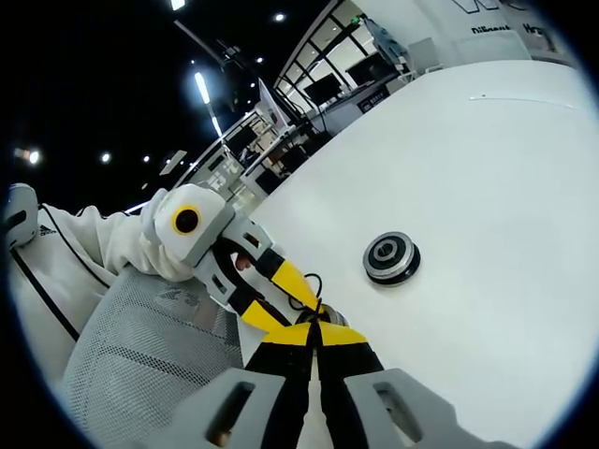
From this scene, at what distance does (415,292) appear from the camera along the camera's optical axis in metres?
0.119

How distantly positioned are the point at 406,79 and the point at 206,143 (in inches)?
197.47

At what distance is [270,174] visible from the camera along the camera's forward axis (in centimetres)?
374.0

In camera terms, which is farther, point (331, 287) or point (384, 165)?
point (384, 165)

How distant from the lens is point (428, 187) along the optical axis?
178 millimetres

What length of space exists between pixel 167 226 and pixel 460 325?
0.751 feet

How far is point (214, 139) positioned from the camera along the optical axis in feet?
15.473

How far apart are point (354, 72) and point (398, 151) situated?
11.470 ft

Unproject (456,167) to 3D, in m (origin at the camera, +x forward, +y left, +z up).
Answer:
(0.164, -0.159, 0.067)

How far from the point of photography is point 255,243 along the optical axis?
0.174 meters

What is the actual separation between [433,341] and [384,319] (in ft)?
0.134

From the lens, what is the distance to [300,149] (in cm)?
323.0

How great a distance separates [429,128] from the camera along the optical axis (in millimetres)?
259

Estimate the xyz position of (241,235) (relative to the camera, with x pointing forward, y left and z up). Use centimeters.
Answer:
(17.9, 6.3, -0.5)

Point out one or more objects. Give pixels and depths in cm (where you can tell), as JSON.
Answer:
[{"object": "thin black rubber ring", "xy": [313, 284]}, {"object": "wheel", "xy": [391, 258], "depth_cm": 12.9}]

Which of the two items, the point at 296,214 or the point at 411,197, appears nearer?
the point at 411,197

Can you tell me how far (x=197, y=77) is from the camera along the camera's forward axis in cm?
177.2
